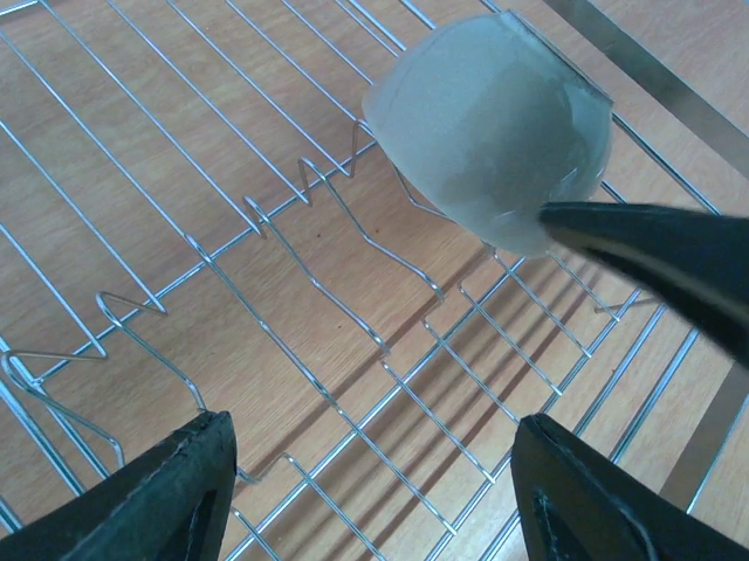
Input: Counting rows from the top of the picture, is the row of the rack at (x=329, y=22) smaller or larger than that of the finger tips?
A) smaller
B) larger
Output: A
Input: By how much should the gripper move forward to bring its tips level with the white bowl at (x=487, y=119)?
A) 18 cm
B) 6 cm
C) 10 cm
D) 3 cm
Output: C
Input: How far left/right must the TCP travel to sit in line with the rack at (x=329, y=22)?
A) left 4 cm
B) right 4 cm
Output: A
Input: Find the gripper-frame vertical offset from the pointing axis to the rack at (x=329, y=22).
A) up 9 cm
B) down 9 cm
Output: A
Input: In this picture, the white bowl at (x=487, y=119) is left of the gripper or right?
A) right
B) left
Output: A
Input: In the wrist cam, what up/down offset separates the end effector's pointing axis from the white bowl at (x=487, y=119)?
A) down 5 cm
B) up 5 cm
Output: B
